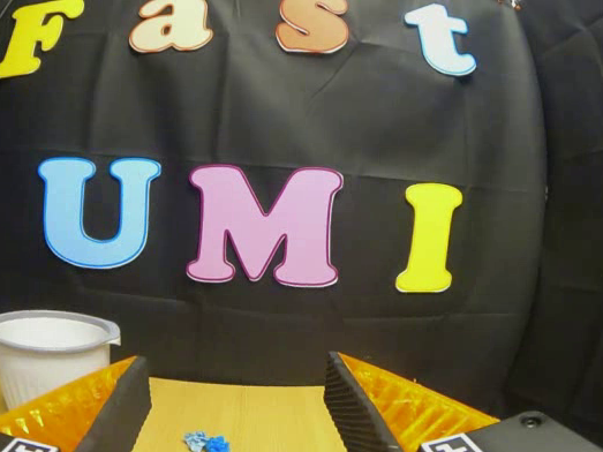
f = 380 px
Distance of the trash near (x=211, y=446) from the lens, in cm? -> I'd estimate 49.9 cm.
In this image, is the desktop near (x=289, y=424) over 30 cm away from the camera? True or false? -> true
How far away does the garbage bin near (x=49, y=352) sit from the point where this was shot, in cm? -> Looks like 37.1 cm.
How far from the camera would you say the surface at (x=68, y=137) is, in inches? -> Looks like 29.7 in.
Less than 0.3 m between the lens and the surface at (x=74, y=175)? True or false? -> false
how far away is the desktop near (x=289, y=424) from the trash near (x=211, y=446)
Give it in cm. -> Around 19.0 cm, point to point.
